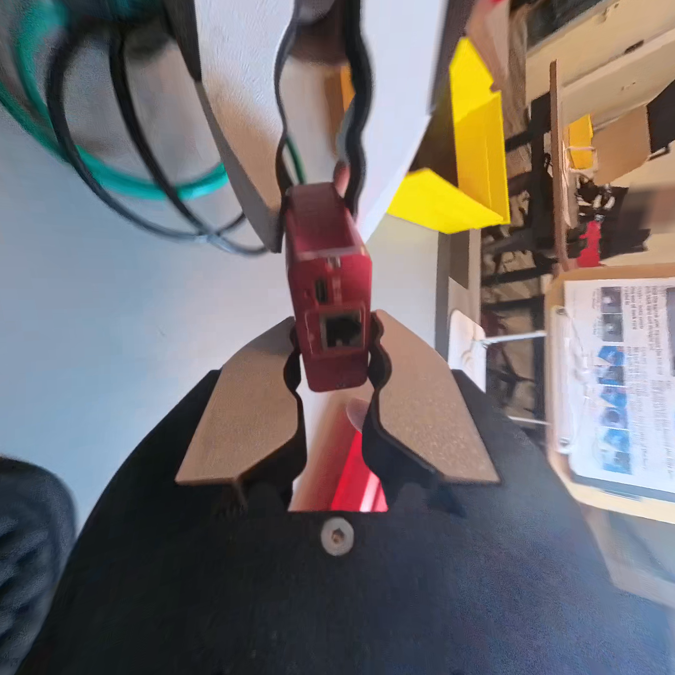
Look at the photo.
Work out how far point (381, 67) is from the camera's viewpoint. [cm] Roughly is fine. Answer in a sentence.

The depth at point (381, 67) is 9 centimetres.

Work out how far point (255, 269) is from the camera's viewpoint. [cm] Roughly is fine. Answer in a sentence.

The depth at point (255, 269) is 26 centimetres.

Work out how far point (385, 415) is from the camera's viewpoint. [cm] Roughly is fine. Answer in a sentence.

The depth at point (385, 415) is 8 centimetres.

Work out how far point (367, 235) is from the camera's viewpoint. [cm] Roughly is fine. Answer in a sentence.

The depth at point (367, 235) is 12 centimetres.

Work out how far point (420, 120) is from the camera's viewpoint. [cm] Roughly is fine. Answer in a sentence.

The depth at point (420, 120) is 10 centimetres.

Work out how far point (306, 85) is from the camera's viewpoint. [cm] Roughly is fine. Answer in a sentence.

The depth at point (306, 85) is 31 centimetres.

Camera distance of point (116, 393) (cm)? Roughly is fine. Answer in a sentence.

Point (116, 393) appears at a camera distance of 19 centimetres.

